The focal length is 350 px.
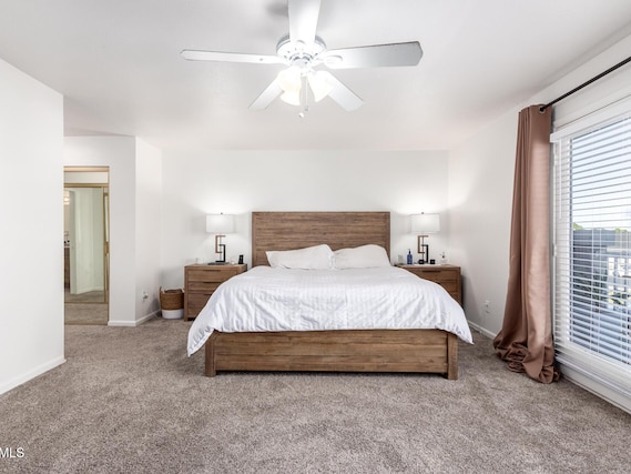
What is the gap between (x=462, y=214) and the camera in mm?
4706

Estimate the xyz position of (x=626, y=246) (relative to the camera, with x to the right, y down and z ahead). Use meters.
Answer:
(2.04, 0.07, 2.37)

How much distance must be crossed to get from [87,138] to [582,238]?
537cm

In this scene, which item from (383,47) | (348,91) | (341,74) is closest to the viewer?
(383,47)

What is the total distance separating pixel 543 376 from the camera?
2779mm

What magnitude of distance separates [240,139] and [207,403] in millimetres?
3227

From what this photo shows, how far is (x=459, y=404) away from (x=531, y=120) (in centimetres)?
237

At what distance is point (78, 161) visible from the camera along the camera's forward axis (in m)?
4.30

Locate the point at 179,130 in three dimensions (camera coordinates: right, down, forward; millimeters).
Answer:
(-1640, -1276, 4072)

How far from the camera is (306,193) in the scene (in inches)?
202

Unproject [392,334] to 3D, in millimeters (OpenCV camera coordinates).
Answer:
(614, 790, 2823)

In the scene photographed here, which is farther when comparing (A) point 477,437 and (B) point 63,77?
(B) point 63,77

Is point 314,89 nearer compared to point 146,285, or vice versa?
point 314,89

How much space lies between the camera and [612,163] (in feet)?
8.08

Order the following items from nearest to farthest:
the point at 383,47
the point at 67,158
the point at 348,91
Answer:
1. the point at 383,47
2. the point at 348,91
3. the point at 67,158

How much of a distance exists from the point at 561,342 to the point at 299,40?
9.81ft

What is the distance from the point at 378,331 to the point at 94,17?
9.29 feet

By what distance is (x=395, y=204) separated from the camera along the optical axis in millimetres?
5167

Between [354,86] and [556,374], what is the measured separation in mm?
2818

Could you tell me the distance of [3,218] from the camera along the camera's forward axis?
2.44 m

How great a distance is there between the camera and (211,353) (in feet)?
9.07

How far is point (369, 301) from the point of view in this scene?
2817 millimetres

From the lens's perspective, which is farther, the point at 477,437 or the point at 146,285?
the point at 146,285
